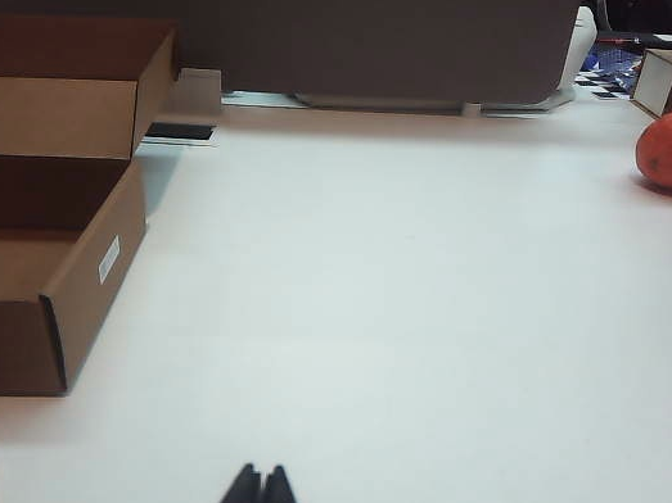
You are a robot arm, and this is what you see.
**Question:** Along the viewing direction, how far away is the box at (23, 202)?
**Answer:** The depth is 444 millimetres.

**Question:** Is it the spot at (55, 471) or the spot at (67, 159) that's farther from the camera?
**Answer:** The spot at (67, 159), it's more distant.

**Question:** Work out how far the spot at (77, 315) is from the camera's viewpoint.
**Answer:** 315 millimetres or so.

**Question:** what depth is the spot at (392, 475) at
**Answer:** About 276 millimetres.

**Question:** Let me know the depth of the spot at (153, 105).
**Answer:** It's 496 millimetres away.

